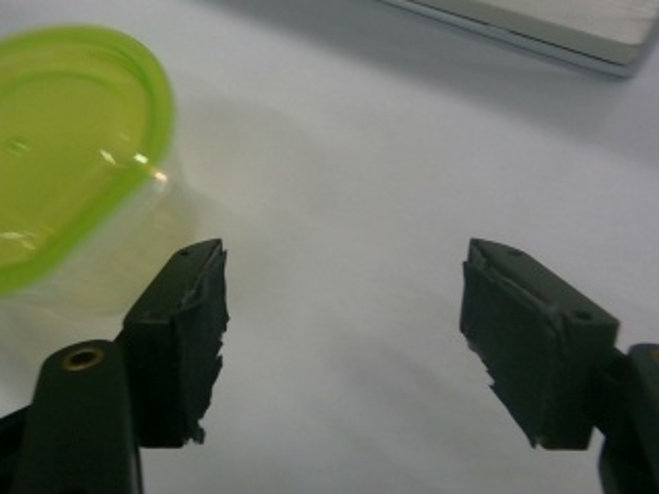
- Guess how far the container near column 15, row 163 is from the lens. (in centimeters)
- The camera is separated from the container near column 15, row 163 by 14 cm.
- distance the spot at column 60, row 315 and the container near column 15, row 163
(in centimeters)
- Measured in 3D, the distance from the spot at column 60, row 315 to the container near column 15, row 163 is 7 cm.
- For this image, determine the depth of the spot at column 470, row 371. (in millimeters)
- The spot at column 470, row 371 lies at roughly 152 mm from the camera.
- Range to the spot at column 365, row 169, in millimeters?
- From where the picture was taken, the spot at column 365, row 169 is about 192 mm away.
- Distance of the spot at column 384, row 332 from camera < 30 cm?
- yes
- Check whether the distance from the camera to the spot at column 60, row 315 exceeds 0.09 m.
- yes
